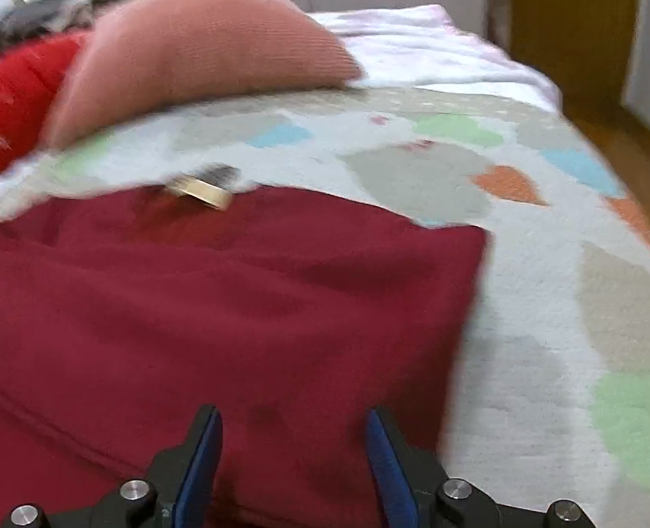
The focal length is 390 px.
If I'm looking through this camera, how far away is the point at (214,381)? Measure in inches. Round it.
about 6 in
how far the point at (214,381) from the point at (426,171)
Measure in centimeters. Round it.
about 23 cm
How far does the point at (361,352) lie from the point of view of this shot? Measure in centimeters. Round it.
about 16 cm
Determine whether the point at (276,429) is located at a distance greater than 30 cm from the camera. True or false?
false
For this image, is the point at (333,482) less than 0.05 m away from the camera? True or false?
false
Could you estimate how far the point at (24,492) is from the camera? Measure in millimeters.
about 116 mm
